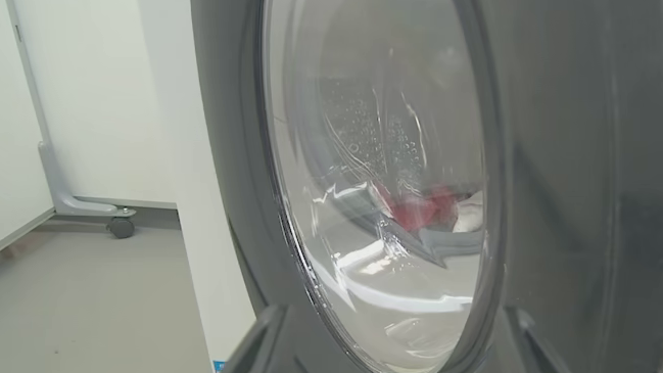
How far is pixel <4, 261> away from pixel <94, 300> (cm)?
about 33.5 cm

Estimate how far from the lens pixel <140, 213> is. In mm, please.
about 1394 mm

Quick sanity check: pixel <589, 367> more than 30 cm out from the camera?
no

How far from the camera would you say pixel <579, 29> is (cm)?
about 10.6 cm

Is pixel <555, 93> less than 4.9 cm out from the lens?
no

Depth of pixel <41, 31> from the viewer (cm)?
about 120.7 cm

